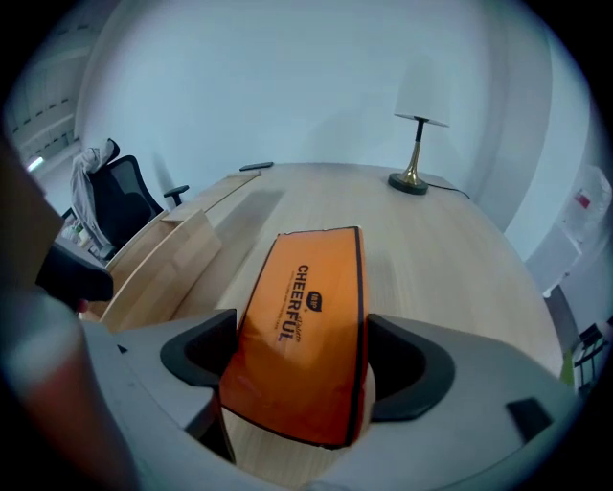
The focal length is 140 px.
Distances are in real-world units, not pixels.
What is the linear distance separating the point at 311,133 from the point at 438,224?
58.5 centimetres

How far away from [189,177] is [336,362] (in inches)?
48.20

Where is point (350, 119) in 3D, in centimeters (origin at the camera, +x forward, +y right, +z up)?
(46.9, 18.1, 50.2)

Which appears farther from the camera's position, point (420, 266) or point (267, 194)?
point (267, 194)

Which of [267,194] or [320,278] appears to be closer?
[320,278]

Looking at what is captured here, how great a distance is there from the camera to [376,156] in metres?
0.546

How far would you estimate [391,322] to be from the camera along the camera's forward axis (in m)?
0.067

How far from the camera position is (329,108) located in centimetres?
45.5

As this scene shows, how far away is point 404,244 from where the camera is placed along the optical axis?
0.745 ft

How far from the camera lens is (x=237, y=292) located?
6.95 inches

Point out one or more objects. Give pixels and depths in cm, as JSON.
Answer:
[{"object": "tissue pack", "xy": [306, 316], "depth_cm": 8.6}]

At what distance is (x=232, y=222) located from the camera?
291 millimetres

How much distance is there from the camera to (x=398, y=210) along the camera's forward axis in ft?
0.998

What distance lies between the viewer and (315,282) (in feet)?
0.327

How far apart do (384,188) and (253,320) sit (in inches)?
18.12

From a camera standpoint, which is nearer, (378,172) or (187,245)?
(187,245)

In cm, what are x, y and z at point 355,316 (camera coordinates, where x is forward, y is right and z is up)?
(8.2, 3.1, -4.7)

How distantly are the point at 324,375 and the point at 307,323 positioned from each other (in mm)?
31
